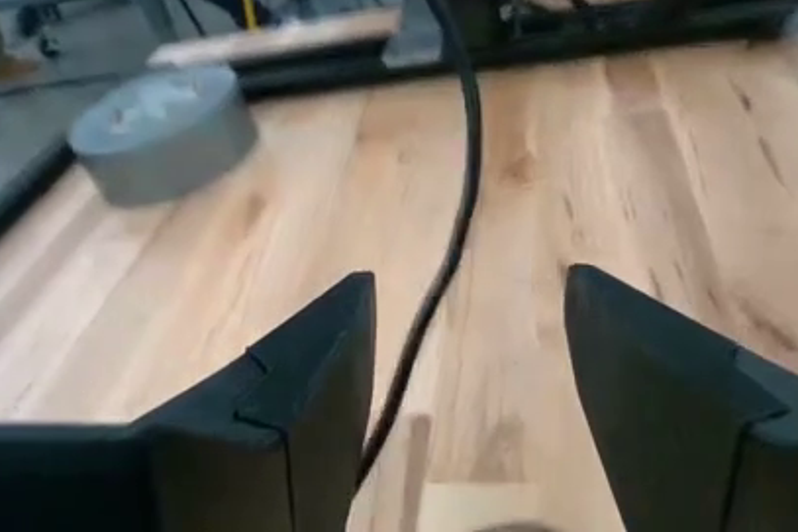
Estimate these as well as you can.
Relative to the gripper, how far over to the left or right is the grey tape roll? Left by 198 mm
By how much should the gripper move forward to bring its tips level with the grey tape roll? 344 mm
